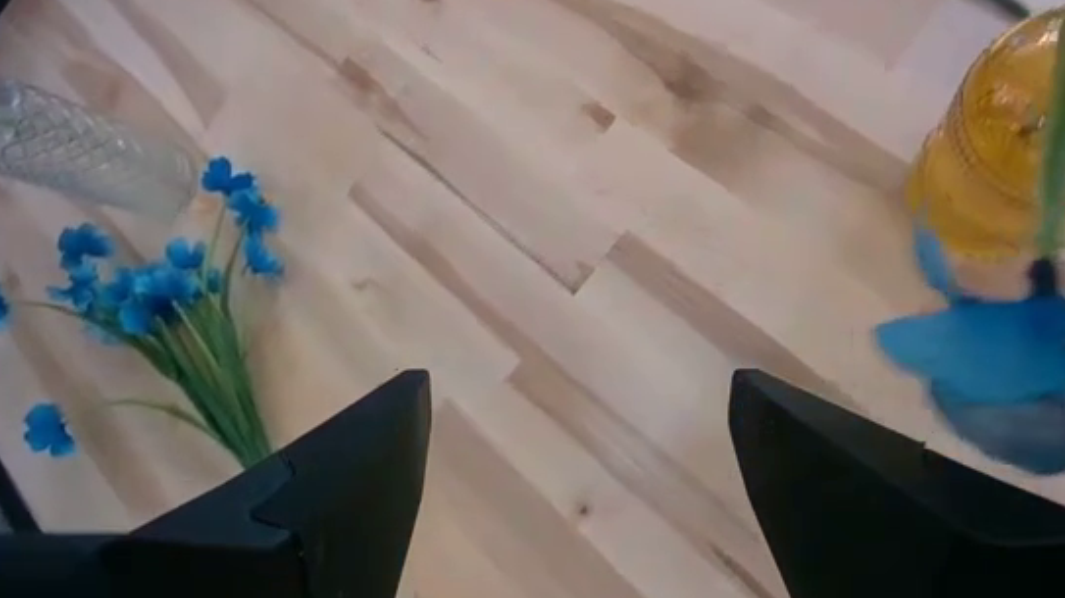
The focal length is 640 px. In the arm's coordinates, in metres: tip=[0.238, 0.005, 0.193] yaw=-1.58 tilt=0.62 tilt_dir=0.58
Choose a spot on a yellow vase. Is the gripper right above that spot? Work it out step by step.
Yellow vase: pixel (973, 175)
Where the gripper would land: (722, 396)
Offset right in the image: about 0.092 m
Offset up in the image: about 0.074 m
Image right, in the arm's axes = (cos(yaw), sin(yaw)) = (cos(-1.58), sin(-1.58)) = (-0.009, -1.000)
Image up, in the arm's axes = (-sin(yaw), cos(yaw)) = (1.000, -0.009)
Move = offset right * image right + offset up * image up = 0.092 * (-0.009, -1.000) + 0.074 * (1.000, -0.009) = (0.073, -0.093) m
Target = tip + move = (0.238, 0.005) + (0.073, -0.093) = (0.311, -0.088) m
Distance to move = sqrt(0.073^2 + (-0.093)^2) = 0.118 m
Lined up (within 0.02 m)? 0.118 >= 0.02, so no
